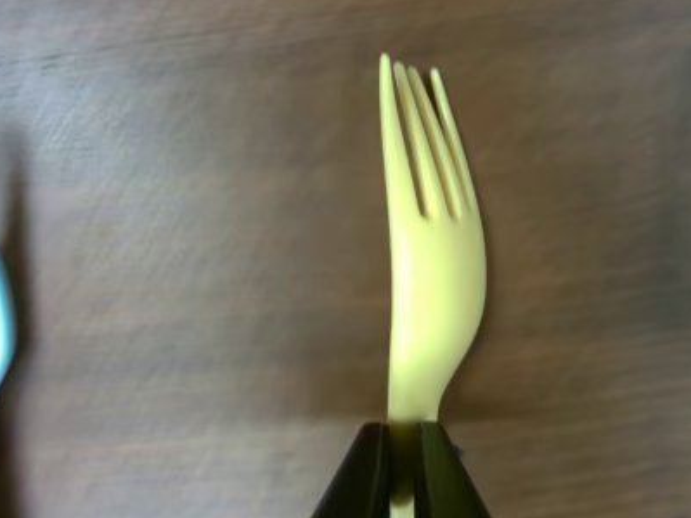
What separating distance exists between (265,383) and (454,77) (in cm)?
6.5

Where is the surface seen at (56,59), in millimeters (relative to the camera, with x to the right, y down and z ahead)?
(-48, -33, 98)

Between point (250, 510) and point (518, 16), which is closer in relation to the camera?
point (518, 16)

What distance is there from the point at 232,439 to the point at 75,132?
6.1cm

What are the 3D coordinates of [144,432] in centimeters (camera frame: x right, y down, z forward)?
(-3.7, 3.2, 11.0)

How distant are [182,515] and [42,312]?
47 millimetres

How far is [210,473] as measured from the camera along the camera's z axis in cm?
11.1

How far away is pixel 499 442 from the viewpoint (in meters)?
0.107

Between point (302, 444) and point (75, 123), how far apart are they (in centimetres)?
7.0

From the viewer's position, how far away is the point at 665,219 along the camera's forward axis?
9.7cm

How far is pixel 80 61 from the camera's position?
3.86 inches

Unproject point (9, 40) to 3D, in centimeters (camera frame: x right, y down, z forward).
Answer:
(-5.5, -3.6, 9.8)

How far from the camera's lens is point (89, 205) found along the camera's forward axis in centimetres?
10.3

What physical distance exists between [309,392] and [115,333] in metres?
0.037

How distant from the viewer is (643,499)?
108 millimetres

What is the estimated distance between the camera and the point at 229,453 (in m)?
0.110

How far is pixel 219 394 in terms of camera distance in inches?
4.25

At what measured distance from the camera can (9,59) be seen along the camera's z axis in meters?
0.099

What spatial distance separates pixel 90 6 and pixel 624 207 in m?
0.098
